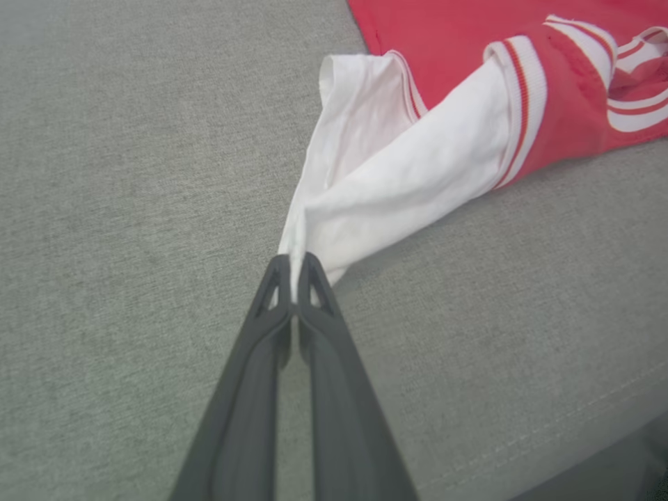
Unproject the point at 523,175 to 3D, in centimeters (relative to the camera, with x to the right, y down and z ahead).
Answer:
(9.4, -3.7, 17.3)

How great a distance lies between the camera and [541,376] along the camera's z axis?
0.149 metres

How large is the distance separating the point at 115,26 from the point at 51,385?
0.833 feet

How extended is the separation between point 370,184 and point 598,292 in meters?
0.125

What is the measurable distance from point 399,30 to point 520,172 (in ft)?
0.442

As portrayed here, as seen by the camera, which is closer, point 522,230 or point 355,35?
point 522,230

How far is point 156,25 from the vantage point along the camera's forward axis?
0.234 metres

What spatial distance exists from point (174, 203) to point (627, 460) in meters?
0.230

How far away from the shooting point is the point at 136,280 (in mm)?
144

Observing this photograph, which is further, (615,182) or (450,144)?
(615,182)

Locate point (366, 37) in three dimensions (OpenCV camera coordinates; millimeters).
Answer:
(22, -145, 228)

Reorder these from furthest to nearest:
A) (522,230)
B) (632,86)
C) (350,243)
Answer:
(632,86) → (522,230) → (350,243)

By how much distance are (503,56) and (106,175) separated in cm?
19.5

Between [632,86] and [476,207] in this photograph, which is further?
[632,86]

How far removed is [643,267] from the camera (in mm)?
174

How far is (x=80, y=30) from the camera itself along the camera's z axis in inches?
9.15

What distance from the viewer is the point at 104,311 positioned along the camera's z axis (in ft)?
0.451

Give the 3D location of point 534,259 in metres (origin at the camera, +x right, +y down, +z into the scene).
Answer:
(0.096, 0.004, 0.169)

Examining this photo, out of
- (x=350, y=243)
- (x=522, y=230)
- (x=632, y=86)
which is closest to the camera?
(x=350, y=243)

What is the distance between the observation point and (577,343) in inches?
6.13

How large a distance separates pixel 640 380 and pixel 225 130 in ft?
0.758

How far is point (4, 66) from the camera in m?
0.208

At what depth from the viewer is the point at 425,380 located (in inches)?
5.64
